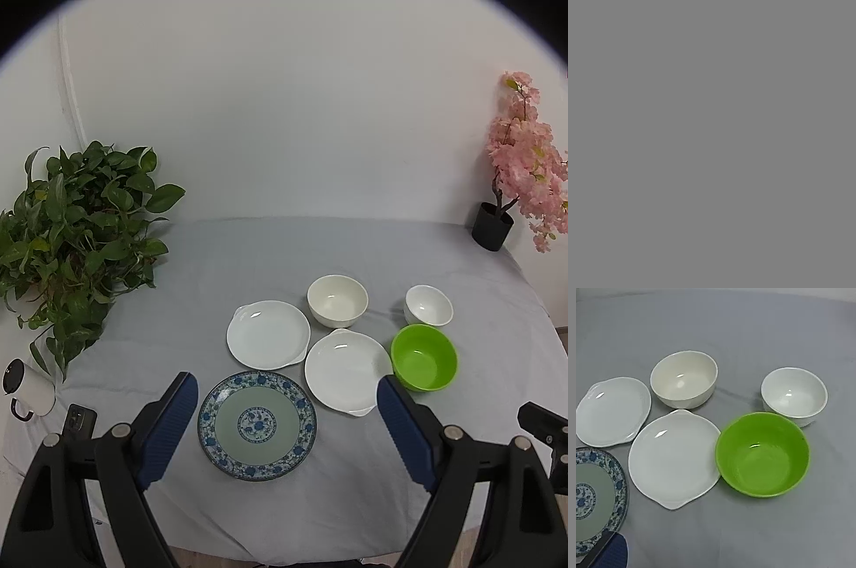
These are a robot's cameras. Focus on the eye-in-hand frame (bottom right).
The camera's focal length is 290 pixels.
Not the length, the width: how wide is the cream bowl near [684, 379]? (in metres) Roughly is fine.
About 0.12 metres
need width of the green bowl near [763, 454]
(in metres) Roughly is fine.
About 0.13 metres
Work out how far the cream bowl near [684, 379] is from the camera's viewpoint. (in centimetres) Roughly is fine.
About 51 centimetres
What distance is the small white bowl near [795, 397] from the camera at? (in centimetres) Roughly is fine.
About 49 centimetres
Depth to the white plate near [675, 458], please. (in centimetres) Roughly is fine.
About 43 centimetres
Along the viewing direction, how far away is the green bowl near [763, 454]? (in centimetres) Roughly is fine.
About 43 centimetres
